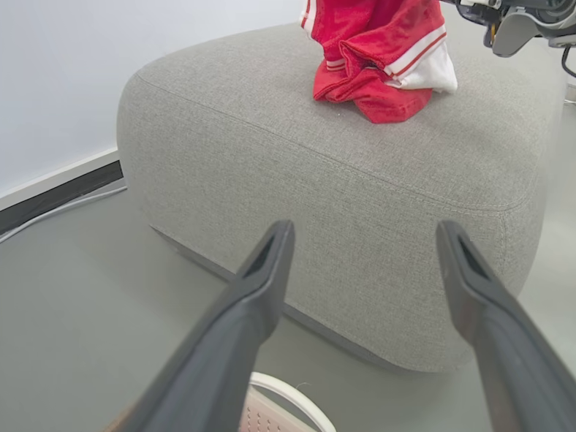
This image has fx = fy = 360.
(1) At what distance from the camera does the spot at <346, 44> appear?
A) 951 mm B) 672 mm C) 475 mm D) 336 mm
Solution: D
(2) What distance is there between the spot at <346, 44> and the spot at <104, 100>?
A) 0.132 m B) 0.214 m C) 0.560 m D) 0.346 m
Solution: C
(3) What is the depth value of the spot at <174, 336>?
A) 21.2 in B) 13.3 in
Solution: A
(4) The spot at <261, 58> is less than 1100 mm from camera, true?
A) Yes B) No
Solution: A
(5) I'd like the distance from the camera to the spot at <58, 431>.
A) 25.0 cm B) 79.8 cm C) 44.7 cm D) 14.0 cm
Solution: C
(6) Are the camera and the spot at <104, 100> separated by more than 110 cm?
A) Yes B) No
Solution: B
